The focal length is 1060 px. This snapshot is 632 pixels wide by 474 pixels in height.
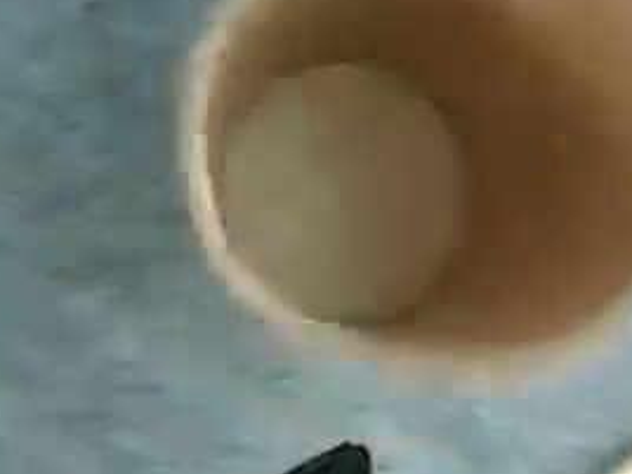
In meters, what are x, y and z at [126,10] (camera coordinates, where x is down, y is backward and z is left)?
(-0.047, -0.232, 0.039)

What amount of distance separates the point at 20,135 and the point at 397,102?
0.264 feet

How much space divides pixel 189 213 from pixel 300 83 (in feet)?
0.12

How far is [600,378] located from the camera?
237 millimetres

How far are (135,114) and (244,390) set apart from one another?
0.205 feet

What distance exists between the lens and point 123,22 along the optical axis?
232mm

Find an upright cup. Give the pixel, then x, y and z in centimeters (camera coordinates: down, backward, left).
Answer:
(463,112), at (-2.8, -23.4, -3.3)

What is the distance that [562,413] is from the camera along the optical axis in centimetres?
23.6

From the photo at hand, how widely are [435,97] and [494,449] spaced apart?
0.08 metres

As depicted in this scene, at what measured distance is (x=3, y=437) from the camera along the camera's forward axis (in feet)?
0.73

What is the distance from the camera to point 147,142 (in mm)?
231

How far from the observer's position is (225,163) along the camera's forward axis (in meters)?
0.23

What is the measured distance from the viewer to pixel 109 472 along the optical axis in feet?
0.73

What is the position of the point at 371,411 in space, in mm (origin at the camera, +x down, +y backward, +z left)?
(38, -233, -12)

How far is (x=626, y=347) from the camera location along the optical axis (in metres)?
0.24
